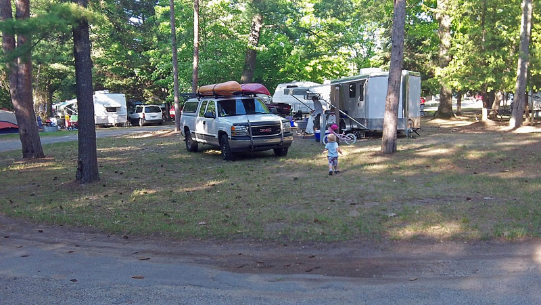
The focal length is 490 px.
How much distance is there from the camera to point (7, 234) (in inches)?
295

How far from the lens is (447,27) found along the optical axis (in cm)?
2764

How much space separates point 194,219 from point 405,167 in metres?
6.42

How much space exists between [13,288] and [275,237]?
3.23 m

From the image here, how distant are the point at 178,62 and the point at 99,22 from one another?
946 inches

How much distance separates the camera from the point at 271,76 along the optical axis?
3897 centimetres

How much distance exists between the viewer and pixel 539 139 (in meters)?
16.6

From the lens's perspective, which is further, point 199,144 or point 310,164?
point 199,144

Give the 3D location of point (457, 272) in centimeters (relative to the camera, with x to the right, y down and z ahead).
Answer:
(207, 133, 537)

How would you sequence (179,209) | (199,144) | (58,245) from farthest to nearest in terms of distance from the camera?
(199,144) → (179,209) → (58,245)

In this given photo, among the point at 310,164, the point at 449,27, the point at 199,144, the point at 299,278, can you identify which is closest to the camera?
the point at 299,278

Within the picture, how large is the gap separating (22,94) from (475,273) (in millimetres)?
14420

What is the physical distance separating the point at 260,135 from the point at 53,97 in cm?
4781

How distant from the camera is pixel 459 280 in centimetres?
515

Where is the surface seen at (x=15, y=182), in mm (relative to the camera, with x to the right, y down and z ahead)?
(-6116, 723, 11672)

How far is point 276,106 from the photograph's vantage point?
30.4 metres

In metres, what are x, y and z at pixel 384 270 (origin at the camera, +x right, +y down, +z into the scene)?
(1.30, 1.33, 5.53)

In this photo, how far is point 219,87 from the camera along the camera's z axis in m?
16.2

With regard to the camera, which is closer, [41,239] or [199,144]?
[41,239]

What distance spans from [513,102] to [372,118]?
774 centimetres

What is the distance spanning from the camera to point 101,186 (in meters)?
10.6

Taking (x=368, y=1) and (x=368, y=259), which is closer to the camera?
(x=368, y=259)

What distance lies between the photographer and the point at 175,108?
2689 centimetres
